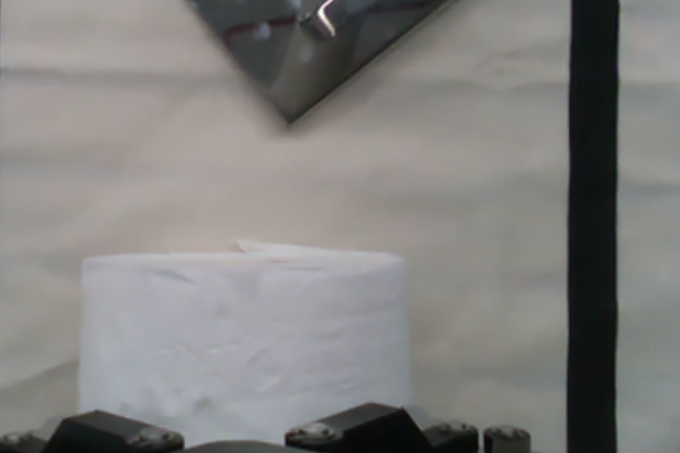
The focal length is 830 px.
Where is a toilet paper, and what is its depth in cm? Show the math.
Position in the image: (241, 342)
Endpoints: (81, 349), (406, 335)
Span in the image = √((406 - 81)² + (349 - 335)²) = 325 px
Real span ≈ 10.6 cm
Distance = focal length × real span / span in the image = 830 × 10.6 / 325 = 27.1 cm
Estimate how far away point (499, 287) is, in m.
0.36
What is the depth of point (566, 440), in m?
0.36
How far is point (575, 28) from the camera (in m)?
0.36
